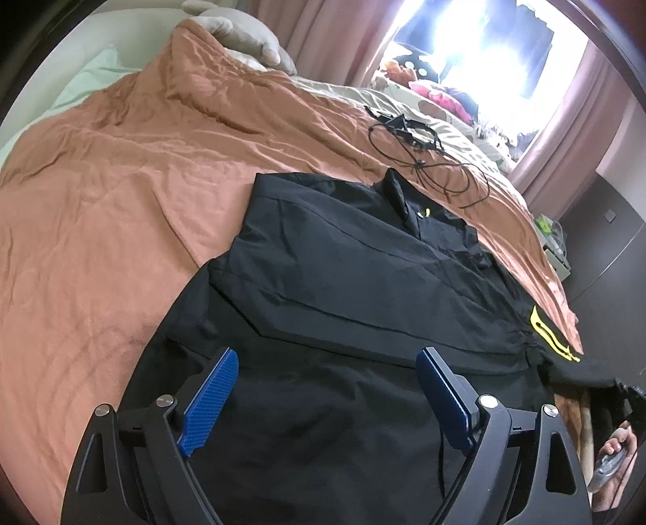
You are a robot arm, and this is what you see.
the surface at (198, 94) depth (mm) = 414
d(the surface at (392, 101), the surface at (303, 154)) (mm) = 796
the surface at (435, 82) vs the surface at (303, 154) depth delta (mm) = 828
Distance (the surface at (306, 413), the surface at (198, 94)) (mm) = 671
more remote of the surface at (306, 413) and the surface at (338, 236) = surface at (338, 236)
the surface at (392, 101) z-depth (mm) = 891
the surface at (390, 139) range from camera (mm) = 563
